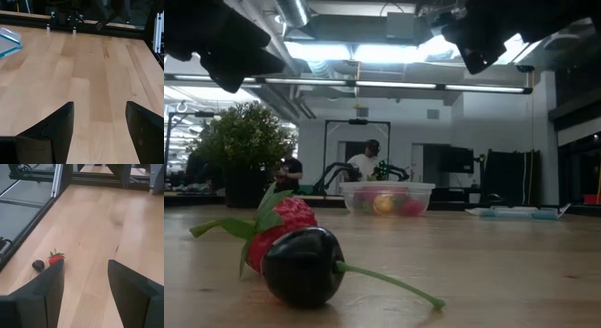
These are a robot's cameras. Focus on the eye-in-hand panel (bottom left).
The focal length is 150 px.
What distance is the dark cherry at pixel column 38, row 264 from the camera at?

30.9 centimetres.

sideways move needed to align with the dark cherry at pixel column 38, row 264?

Left: 7.9 centimetres.

